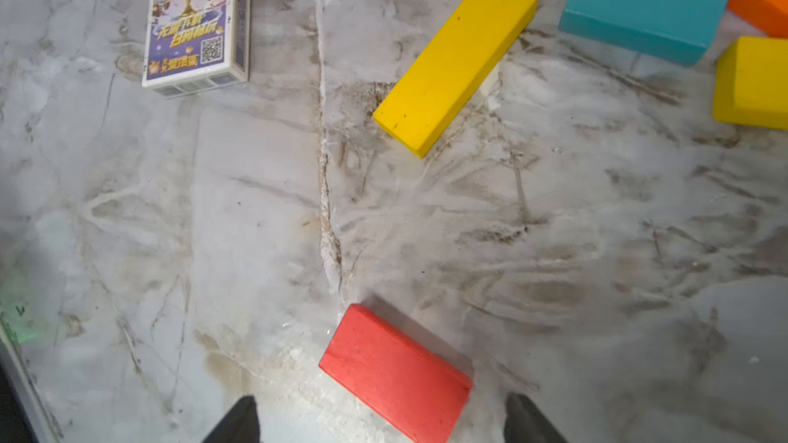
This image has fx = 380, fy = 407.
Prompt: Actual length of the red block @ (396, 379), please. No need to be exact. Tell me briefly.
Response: Somewhere around 6 centimeters.

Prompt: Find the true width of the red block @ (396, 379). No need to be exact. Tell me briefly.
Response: 3 centimeters, roughly.

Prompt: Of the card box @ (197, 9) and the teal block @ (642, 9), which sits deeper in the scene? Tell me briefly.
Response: The card box.

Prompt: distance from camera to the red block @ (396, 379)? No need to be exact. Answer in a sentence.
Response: The depth is 16 centimeters.

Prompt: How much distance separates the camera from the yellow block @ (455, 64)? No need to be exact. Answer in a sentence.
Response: I'd estimate 18 centimeters.

